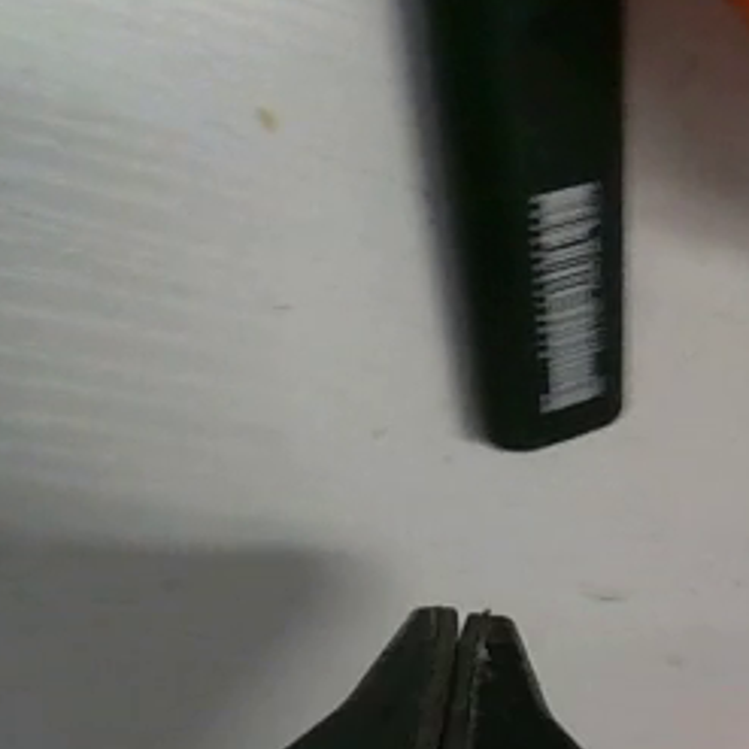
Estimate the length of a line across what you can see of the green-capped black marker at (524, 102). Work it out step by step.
Physical size ≈ 2.4 cm
Endpoints: (438, 107), (620, 97)
Apparent size = √((620 − 438)² + (107 − 97)²) = 182 px
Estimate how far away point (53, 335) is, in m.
0.146
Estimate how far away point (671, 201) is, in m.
0.183
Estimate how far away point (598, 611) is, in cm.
21.0
